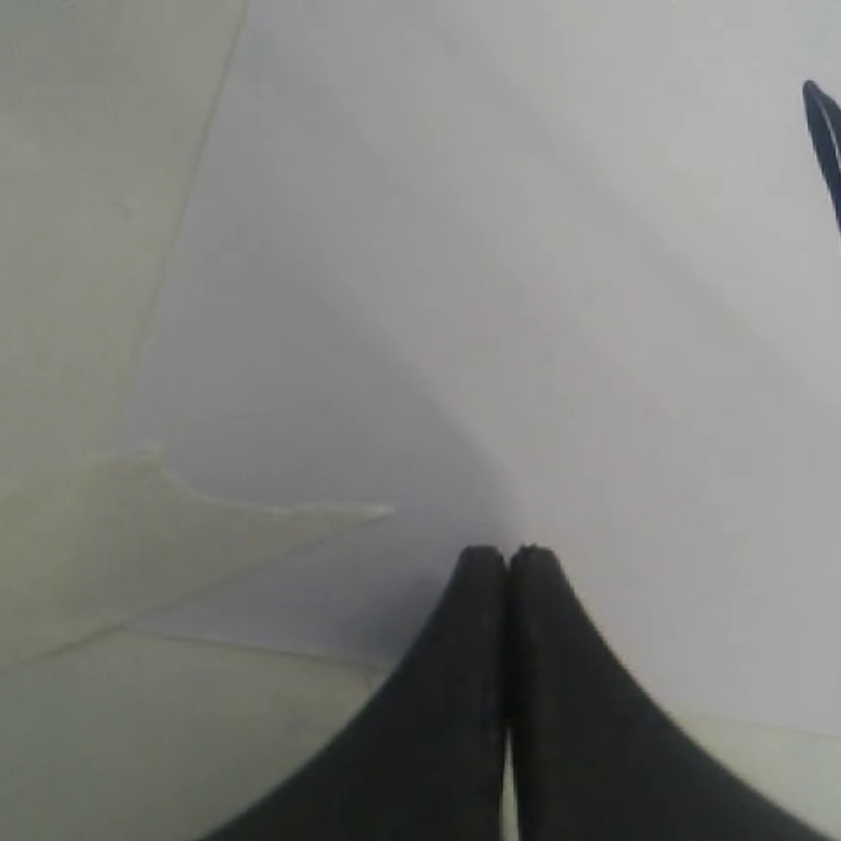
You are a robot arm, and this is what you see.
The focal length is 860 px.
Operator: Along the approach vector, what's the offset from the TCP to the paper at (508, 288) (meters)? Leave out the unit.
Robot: 0.034
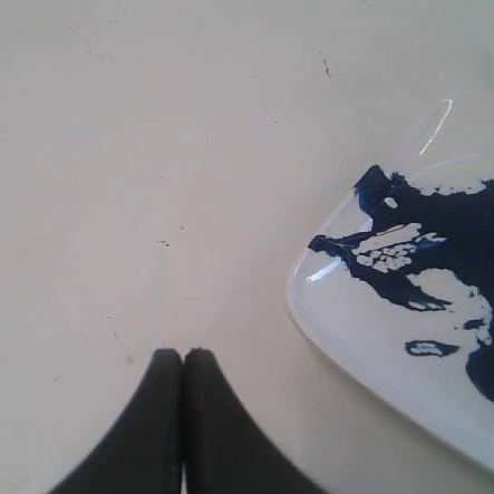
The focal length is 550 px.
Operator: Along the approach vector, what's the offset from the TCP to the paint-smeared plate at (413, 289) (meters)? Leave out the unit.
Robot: 0.154
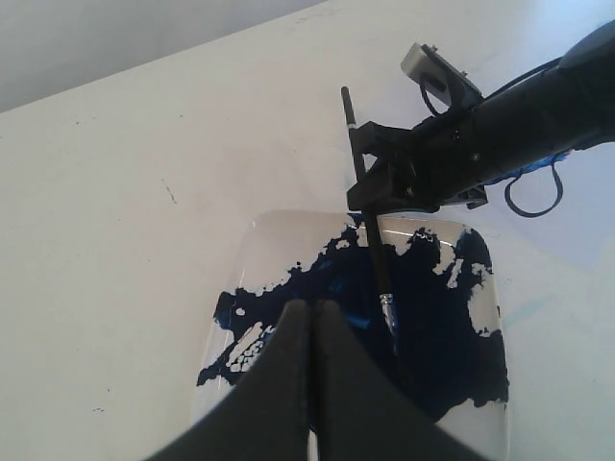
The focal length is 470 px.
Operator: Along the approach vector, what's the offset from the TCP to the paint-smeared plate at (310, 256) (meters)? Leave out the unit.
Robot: 0.314
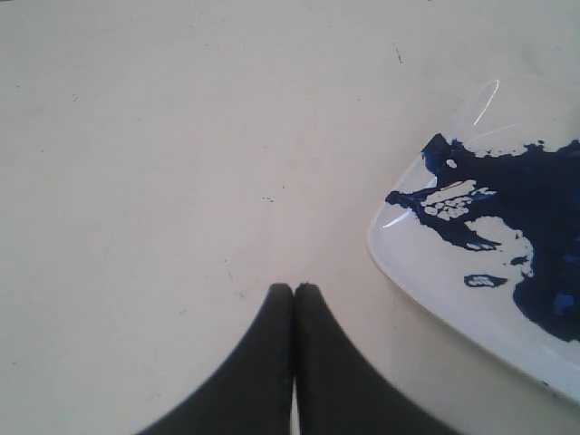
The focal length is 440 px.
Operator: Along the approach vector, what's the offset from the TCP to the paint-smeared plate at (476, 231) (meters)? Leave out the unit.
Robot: 0.157
